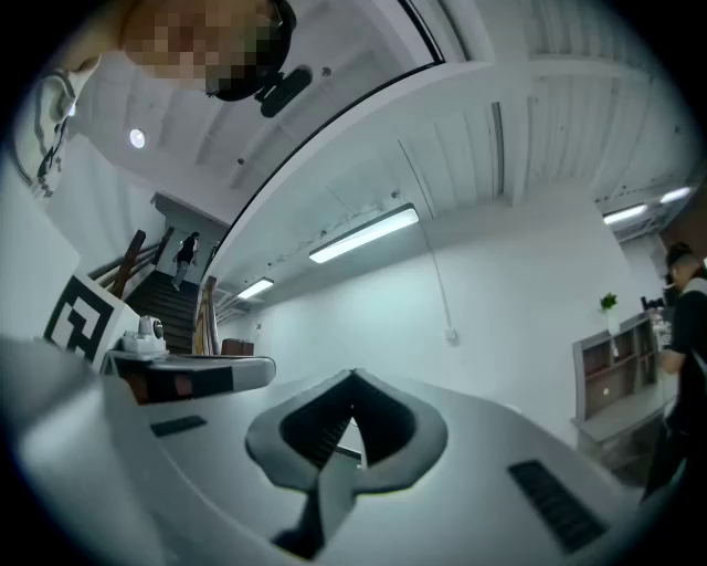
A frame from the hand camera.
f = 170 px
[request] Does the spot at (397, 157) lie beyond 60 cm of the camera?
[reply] yes
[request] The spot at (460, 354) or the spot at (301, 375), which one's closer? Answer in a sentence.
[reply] The spot at (460, 354) is closer to the camera.
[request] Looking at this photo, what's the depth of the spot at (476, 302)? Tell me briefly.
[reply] Approximately 121.6 cm.
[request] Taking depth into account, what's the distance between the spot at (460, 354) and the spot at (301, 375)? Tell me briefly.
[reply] About 199.8 cm.
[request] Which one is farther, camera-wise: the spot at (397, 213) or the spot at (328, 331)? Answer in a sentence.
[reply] I think the spot at (328, 331).
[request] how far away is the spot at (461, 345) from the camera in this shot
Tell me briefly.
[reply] Approximately 119.2 cm.
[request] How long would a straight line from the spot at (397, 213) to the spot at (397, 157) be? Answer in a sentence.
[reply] I get 45.6 cm.
